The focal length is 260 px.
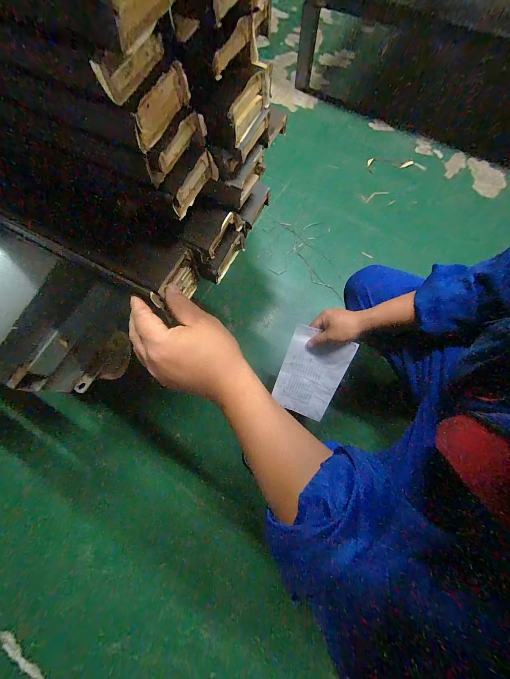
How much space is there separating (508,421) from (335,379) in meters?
0.307

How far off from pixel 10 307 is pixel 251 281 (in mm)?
637

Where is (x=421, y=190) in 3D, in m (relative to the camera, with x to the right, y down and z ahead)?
(0.663, -0.594, 1.041)

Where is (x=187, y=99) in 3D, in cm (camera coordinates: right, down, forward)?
(-5.6, -19.9, 21.6)

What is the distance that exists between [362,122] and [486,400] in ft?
4.210

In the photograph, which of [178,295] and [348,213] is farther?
[348,213]

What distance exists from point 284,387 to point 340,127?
119.0 cm

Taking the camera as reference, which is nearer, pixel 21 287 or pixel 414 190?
pixel 21 287

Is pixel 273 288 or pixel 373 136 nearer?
pixel 273 288

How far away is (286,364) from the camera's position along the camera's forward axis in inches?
25.24

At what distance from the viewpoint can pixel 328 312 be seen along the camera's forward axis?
1.828ft

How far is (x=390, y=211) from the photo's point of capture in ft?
3.436

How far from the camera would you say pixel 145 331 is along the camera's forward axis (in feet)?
0.803

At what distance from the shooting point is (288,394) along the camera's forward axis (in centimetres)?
67.6

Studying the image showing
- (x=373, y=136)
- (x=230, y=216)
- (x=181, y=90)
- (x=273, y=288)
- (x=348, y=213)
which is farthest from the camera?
(x=373, y=136)

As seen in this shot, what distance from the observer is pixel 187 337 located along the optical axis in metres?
0.246

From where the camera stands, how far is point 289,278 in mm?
918

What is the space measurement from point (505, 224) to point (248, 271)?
1.050 m

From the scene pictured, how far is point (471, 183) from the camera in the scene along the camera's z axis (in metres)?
1.046

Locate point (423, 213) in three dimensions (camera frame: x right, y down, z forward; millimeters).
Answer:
(686, -515, 1063)

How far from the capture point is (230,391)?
0.252 meters

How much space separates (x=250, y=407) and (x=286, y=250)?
80.2cm

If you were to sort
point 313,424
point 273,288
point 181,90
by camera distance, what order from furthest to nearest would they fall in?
point 273,288, point 313,424, point 181,90
